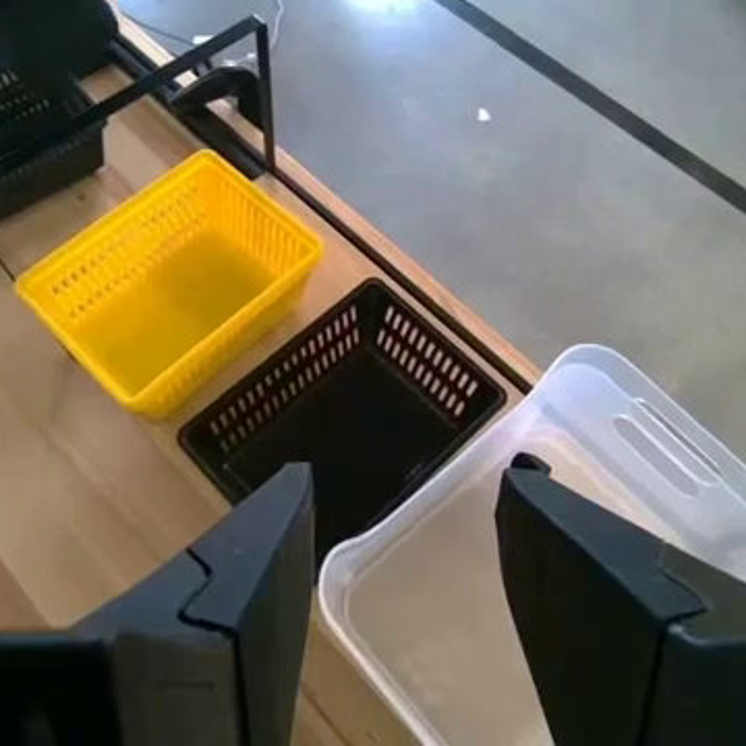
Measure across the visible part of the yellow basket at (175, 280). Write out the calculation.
Physical span ≈ 12.6 cm
Edge pixels: (120, 208), (240, 351)
Apparent span = √((240 - 120)² + (351 - 208)²) = 187 px
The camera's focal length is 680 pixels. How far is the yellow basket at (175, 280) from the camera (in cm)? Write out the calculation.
Distance = focal length × physical span / apparent span = 680 × 12.6 / 187 = 45.8 cm
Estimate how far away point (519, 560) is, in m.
0.09
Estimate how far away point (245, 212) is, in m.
0.48
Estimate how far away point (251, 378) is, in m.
0.42
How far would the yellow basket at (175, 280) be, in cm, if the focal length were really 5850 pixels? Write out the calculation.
Distance = focal length × physical span / apparent span = 5850 × 12.6 / 187 = 394.2 cm
